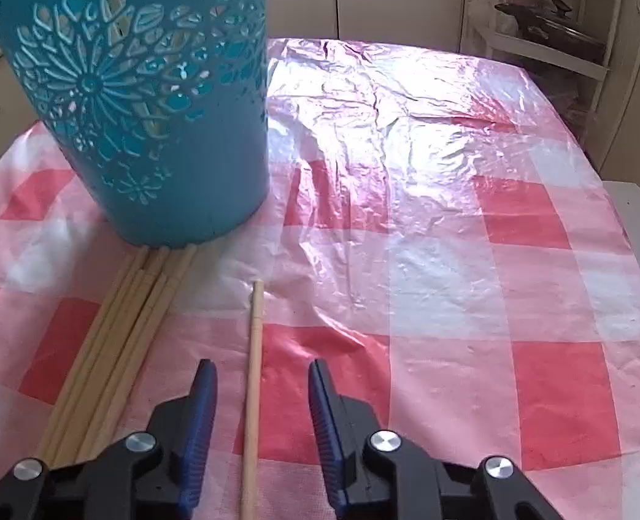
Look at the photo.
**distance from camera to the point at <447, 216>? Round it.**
Roughly 19 cm

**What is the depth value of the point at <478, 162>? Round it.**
Roughly 23 cm

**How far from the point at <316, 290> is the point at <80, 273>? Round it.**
Roughly 13 cm

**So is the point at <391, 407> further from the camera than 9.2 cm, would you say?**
Yes

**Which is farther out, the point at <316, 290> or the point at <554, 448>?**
The point at <316, 290>

